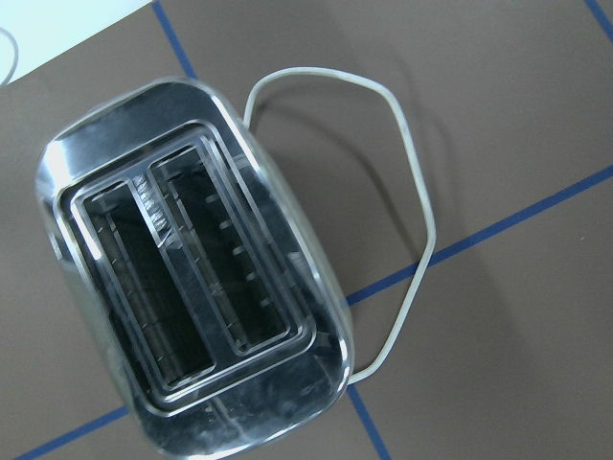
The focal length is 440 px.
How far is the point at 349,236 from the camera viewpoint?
459 mm

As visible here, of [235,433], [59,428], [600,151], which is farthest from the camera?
[59,428]

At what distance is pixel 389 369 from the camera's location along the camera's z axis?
0.444m

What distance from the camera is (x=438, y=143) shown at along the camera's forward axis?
0.458 metres

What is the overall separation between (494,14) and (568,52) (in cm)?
8.4

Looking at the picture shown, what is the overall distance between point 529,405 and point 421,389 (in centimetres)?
10.2

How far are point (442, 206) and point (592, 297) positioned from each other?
167 mm

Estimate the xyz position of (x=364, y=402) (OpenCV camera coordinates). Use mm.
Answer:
(58, 171, 444)

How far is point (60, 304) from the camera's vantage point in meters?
0.487

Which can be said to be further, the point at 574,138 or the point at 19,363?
the point at 19,363

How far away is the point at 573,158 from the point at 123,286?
0.429m

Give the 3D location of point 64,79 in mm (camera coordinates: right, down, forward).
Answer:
(-278, -176, 510)

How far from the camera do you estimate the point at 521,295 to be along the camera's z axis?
0.436 m

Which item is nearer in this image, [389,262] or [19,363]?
[389,262]

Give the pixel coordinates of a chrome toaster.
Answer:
[192, 288]

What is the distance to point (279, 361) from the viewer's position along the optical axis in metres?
0.280

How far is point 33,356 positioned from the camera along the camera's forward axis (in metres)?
0.486

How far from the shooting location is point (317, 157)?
0.470m
